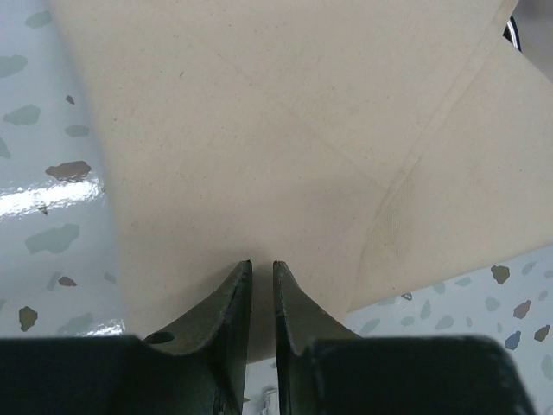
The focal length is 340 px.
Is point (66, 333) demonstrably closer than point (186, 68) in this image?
No

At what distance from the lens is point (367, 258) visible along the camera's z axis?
17.5 cm

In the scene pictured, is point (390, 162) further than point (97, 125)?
Yes

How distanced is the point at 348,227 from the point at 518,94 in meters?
0.138

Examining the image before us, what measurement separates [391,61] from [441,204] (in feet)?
0.271

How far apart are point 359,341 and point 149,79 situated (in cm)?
14.6

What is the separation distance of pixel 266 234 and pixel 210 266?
2.9 cm

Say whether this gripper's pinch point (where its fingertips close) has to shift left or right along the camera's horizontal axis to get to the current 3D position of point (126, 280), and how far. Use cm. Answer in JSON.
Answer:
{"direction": "left", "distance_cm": 6.3}

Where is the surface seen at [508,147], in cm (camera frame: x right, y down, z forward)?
(13.6, -3.8, 20.1)

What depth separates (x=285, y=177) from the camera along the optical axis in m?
0.161

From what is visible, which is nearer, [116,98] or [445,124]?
[116,98]

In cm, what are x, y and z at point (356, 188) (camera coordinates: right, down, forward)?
(3.8, -1.1, 17.2)

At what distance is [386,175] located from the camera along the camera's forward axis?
0.179 meters

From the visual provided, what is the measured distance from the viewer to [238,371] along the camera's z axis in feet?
0.307

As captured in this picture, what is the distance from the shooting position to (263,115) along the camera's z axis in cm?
16.0

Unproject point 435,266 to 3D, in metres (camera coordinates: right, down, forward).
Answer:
(0.086, 0.031, 0.187)

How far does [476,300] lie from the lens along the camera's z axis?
25.9cm

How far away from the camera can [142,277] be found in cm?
15.3

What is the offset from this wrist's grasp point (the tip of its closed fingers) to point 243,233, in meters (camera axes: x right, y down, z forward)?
(-0.010, -0.014, 0.007)

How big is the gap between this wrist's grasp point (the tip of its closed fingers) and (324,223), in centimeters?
3.8

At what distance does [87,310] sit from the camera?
0.183 meters

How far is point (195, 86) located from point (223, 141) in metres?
0.027

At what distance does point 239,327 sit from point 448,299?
0.684ft

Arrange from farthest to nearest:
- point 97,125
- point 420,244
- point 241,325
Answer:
1. point 420,244
2. point 97,125
3. point 241,325

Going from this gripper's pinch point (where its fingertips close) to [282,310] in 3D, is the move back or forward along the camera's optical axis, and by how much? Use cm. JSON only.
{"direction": "back", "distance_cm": 5.8}

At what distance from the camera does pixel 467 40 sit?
0.622 ft

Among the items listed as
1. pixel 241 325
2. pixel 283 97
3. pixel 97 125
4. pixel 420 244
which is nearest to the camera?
pixel 241 325
